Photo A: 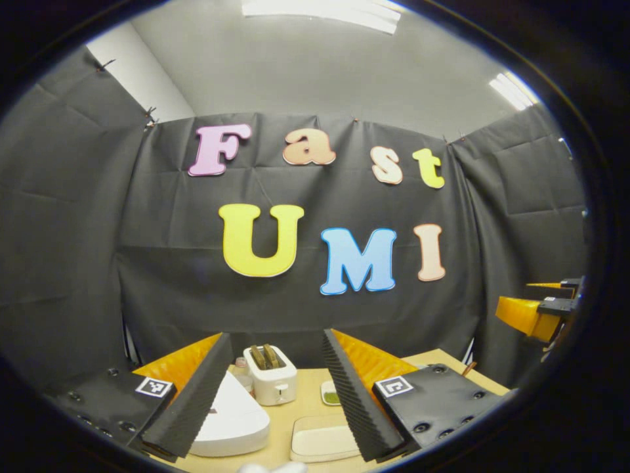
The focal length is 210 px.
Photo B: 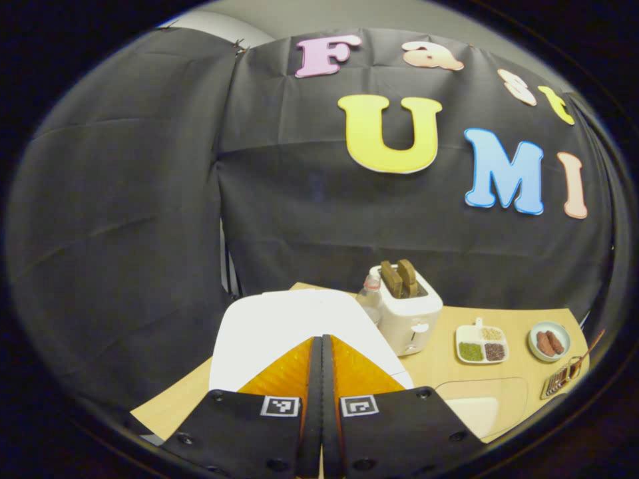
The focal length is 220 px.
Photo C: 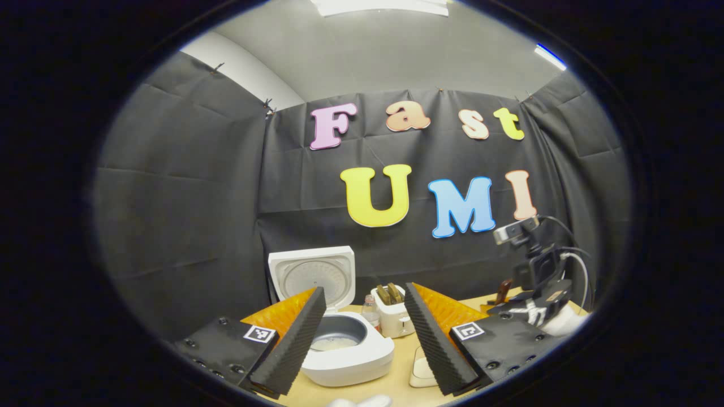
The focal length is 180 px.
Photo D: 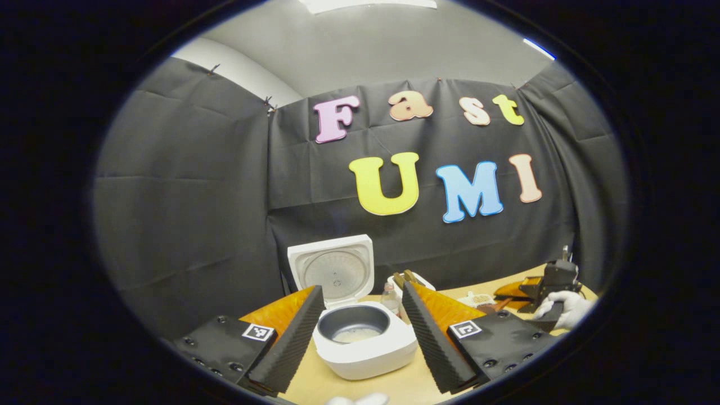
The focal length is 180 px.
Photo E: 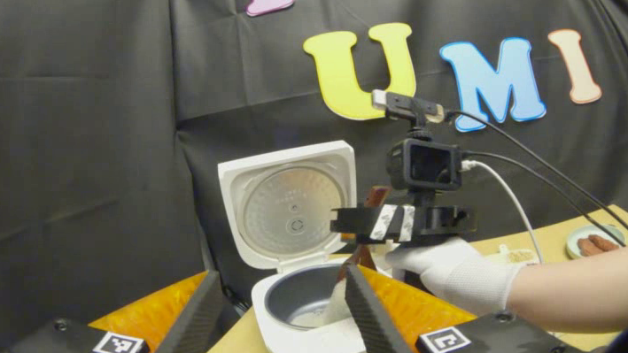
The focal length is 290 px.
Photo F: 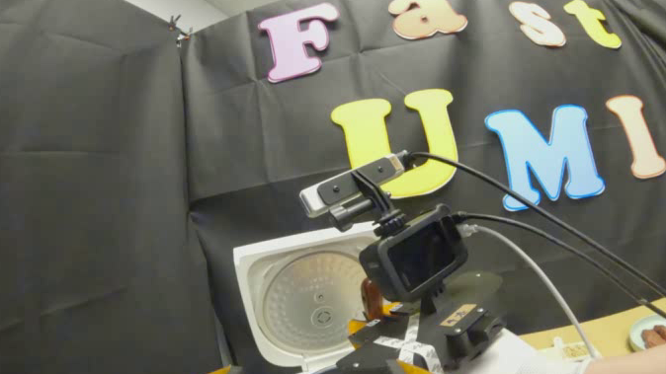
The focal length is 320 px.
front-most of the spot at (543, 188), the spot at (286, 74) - The spot at (543, 188).
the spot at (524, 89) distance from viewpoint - 83.5cm.
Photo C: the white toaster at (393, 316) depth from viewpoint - 50.1cm.
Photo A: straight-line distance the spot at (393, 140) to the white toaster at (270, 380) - 143.8cm.
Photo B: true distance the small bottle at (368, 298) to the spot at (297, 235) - 42.7cm.
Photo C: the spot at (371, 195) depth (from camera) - 91.9cm.
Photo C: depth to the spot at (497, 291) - 73.5cm.
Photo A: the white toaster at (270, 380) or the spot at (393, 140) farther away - The spot at (393, 140).
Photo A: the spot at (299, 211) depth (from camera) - 91.3cm.
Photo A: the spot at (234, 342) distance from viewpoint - 76.7cm.
